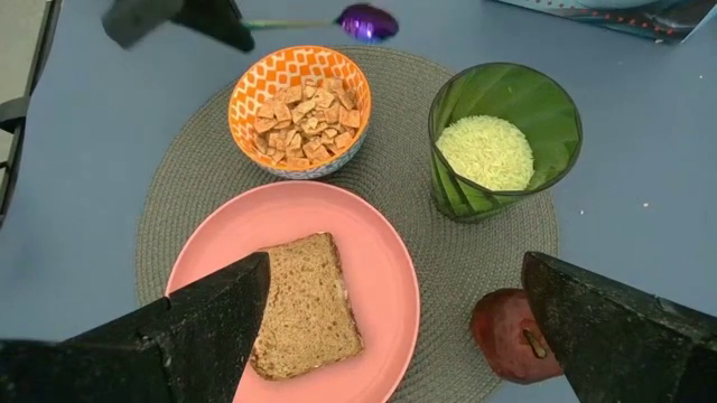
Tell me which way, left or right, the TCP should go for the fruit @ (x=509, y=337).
Right.
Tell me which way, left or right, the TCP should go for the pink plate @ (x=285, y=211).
Left.
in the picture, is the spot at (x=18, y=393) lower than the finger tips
Yes.
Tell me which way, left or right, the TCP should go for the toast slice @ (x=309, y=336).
Left.
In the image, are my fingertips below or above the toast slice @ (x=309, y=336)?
Above.
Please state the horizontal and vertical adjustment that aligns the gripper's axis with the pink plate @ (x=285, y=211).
Left: 75 mm, then down: 59 mm.
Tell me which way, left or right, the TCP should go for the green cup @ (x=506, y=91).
Right.
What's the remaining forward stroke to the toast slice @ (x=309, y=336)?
128 mm.
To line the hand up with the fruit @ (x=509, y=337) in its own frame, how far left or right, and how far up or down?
Right: 80 mm, then down: 96 mm.
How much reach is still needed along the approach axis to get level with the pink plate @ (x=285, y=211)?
194 mm.
